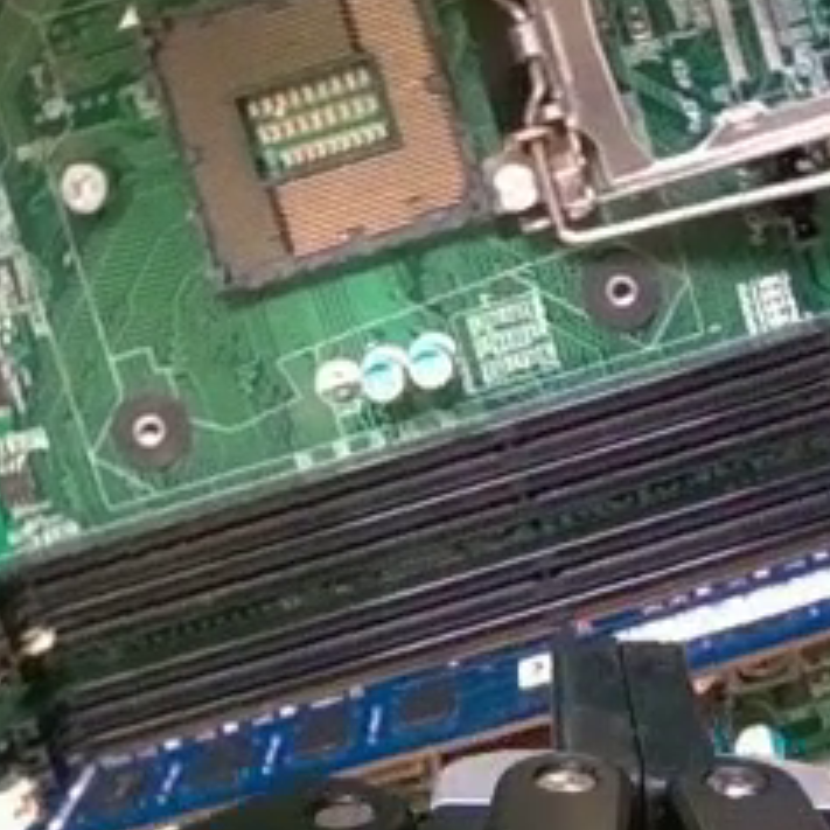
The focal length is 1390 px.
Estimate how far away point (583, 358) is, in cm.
21.2
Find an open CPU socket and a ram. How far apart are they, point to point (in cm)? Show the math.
Open CPU socket: at (316, 127), depth: about 20.7 cm
Ram: at (450, 716), depth: about 19.0 cm
Gap in the image plane: about 8.6 cm
Depth gap = 20.7 - 19.0 = 1.7 cm
Straight-line distance = sqrt(gap in the image plane^2 + depth gap^2) = sqrt(8.6^2 + 1.7^2) = 8.8 cm
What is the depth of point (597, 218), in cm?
21.0
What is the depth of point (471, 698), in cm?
19.4
